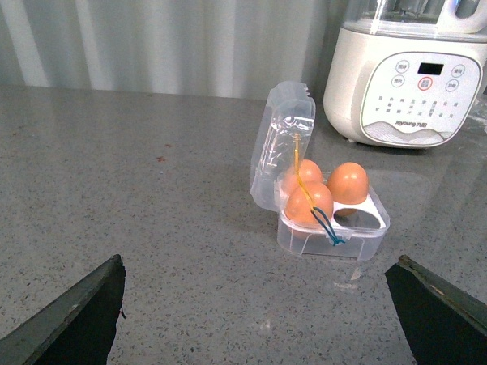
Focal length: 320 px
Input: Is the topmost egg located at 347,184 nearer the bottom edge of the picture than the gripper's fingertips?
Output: no
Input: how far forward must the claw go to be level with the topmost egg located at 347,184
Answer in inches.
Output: 7.8
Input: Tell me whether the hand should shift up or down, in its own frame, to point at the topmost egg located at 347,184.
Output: down
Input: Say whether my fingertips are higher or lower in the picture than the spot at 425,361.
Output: higher
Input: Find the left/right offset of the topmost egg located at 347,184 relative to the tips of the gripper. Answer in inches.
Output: 4.2 to the right
